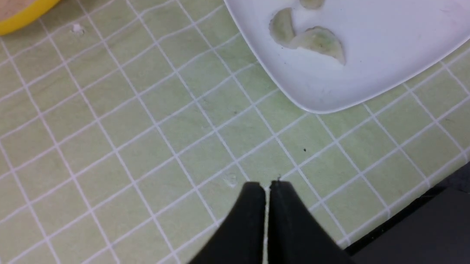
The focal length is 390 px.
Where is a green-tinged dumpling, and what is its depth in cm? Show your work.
Position in the image: (318, 40)
Edges: (298, 34), (342, 49)
Size in pixels = √((342 − 298)² + (49 − 34)²) = 46 px
True size ≈ 4.8 cm
Distance = focal length × true size / size in pixels = 390 × 4.8 / 46 = 40.7 cm
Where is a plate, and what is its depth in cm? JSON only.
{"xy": [403, 10], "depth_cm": 42.9}
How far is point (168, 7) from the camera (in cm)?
44.5
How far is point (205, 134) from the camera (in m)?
0.402
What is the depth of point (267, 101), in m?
0.408
